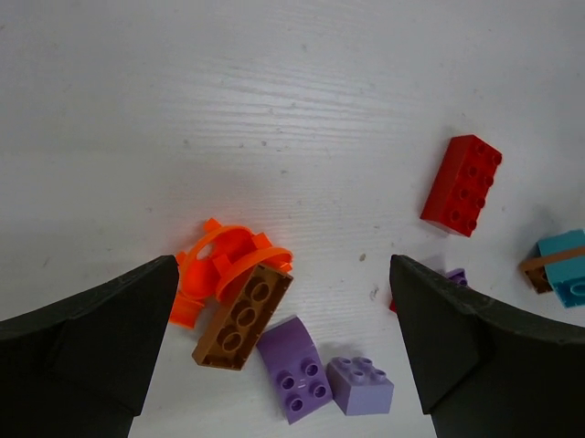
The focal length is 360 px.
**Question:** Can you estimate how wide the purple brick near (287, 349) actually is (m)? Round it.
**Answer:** 0.03 metres.

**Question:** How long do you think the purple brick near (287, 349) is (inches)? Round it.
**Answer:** 2 inches.

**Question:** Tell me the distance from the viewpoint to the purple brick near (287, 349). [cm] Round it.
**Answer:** 21 centimetres.

